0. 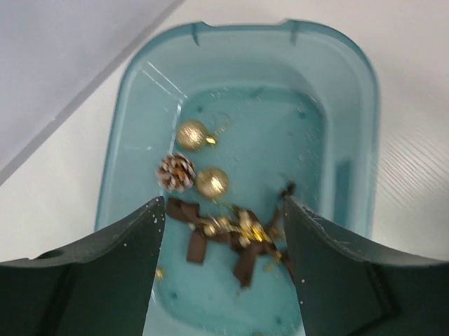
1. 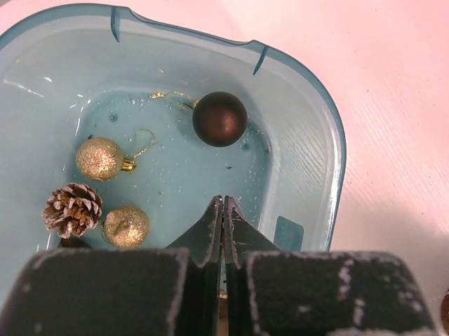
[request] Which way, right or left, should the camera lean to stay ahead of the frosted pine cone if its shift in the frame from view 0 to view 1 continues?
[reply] Left
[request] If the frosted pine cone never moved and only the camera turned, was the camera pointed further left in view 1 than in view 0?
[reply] No
